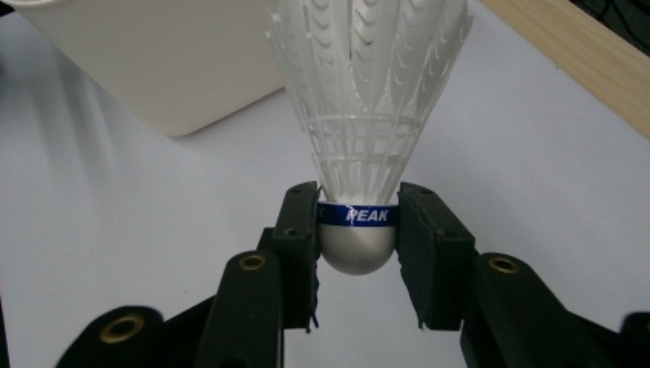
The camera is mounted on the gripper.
Of the spot at (529, 178) and the white shuttlecock at (365, 92), which is a longer way from the camera? Answer: The spot at (529, 178)
What's the straight distance from the spot at (350, 290) over to the white shuttlecock at (365, 92)? No need to be exact. Answer: Approximately 187 millimetres
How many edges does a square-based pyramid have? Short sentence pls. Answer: A square-based pyramid has eight edges.
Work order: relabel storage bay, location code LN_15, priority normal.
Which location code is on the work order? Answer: Location code LN_15
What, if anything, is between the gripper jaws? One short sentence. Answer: The gripper is holding a white shuttlecock by its base.
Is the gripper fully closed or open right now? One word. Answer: Open
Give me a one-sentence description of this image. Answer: A dark two-jaw gripper holds a white shuttlecock with a blue band over a white surface, with an off-white container at the upper left and a wooden strip at the upper right.
